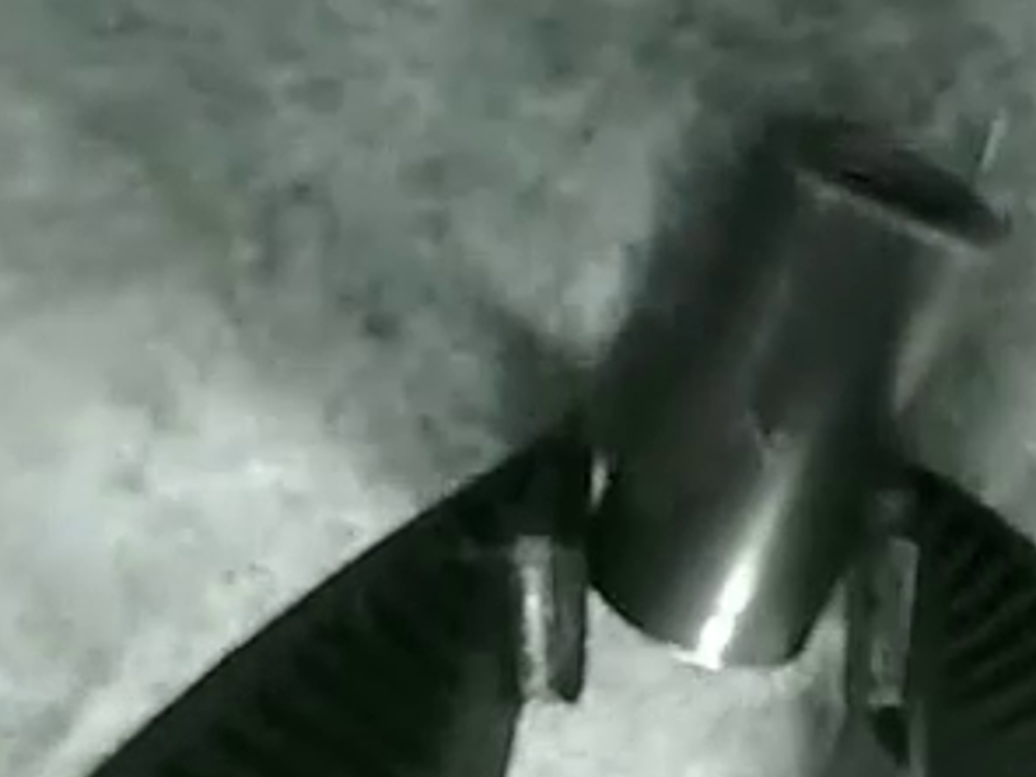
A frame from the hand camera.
narrower than 1 cm, the sleeve seen at (775, 390)? Answer yes or no.
Answer:
no
Quick question, how long is the sleeve seen at (775, 390)? Round it.
Answer:
~4 cm
